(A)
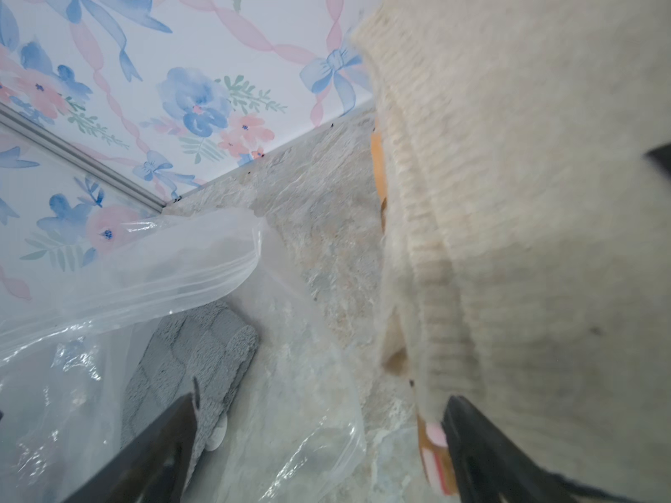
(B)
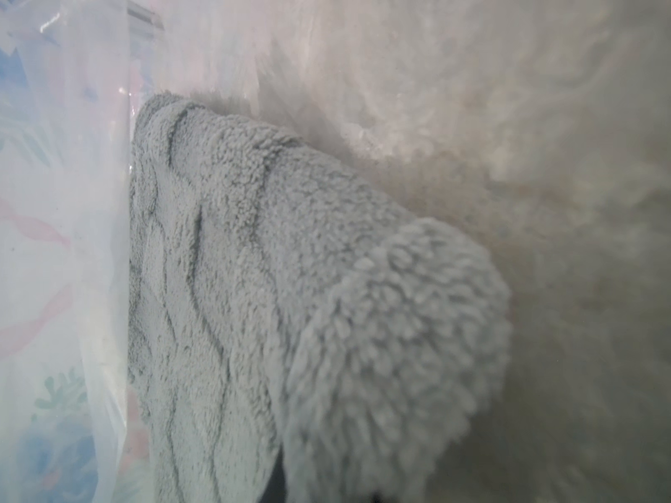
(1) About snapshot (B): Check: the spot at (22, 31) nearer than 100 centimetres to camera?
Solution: Yes.
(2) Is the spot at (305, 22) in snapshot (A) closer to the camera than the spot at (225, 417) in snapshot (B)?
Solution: No.
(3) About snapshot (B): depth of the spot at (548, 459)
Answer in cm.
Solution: 7.2
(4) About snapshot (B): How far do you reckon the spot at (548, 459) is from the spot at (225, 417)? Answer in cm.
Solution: 11.5
